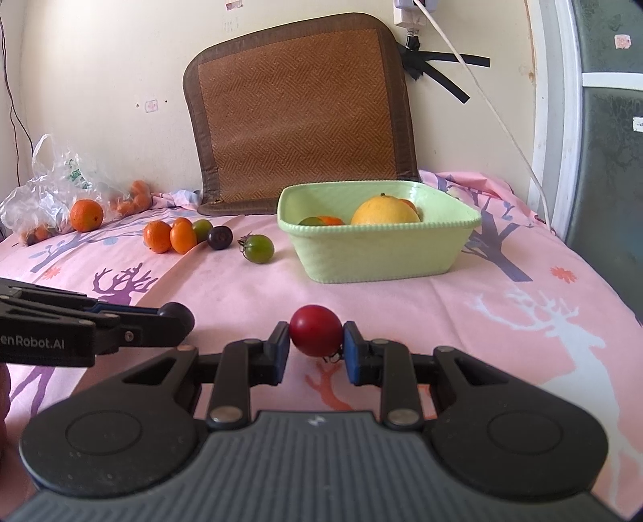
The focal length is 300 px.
Q: the red tomato @ (316, 330) or the brown woven cushion @ (302, 113) nearer to camera
A: The red tomato
Q: Depth of the spot at pixel (485, 174) from the viewer?
A: 45.8 cm
Q: Report the depth value at the spot at pixel (474, 343).
A: 16.8 cm
Q: Do you think the spot at pixel (548, 153) or the spot at pixel (147, 277) is closer to the camera?
A: The spot at pixel (147, 277)
Q: For this image, is the spot at pixel (340, 203) less than 17 cm away from the camera?
A: No
Q: distance from camera to the spot at pixel (320, 327)?
A: 13.8 cm
Q: how far away is the spot at pixel (483, 286) from the camera in this shot
A: 22.5 cm
